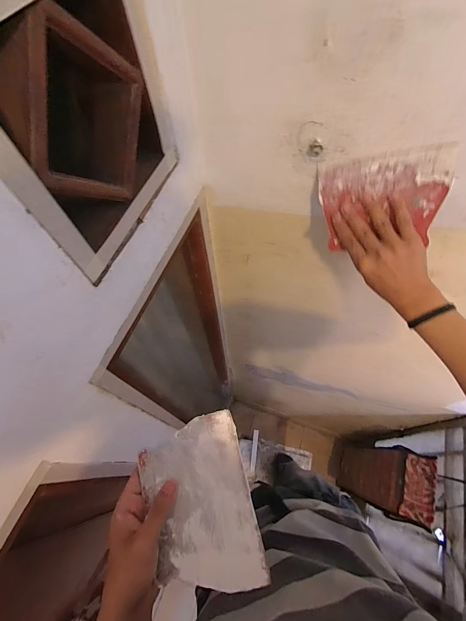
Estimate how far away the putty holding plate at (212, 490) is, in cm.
33.4
